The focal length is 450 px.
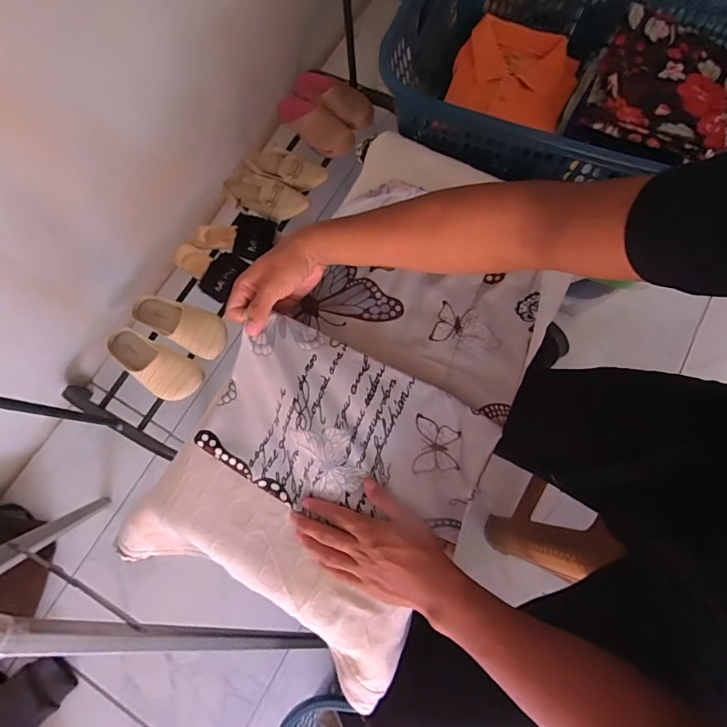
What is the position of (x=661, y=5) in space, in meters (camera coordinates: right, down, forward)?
(0.477, -0.573, 0.690)

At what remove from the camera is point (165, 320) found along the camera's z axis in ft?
3.465

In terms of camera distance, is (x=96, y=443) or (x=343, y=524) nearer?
(x=343, y=524)

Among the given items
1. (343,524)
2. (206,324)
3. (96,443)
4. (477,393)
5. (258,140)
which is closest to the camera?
(343,524)

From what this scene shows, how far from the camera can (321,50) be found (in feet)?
4.082

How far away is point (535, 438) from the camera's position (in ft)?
1.930

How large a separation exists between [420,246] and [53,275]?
2.746 ft

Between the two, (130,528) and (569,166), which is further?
(569,166)

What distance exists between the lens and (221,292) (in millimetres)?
1035

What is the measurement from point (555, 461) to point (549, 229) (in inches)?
12.41

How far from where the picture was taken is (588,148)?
1.818 ft

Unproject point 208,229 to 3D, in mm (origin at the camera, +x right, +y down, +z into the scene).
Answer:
(-389, -338, 1111)

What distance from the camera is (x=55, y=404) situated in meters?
1.022

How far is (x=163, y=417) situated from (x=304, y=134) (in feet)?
2.646

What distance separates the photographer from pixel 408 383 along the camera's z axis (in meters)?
0.532

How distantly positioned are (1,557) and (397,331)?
491 millimetres

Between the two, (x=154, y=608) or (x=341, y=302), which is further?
(x=154, y=608)

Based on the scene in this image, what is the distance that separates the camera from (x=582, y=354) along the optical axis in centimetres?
113.7

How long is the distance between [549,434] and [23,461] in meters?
1.204

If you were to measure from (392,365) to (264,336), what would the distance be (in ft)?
0.532

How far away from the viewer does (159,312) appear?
1.049 metres

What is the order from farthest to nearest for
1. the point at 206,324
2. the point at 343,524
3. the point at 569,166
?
the point at 206,324, the point at 569,166, the point at 343,524

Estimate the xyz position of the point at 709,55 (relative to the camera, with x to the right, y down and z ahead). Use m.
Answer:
(0.571, -0.508, 0.714)
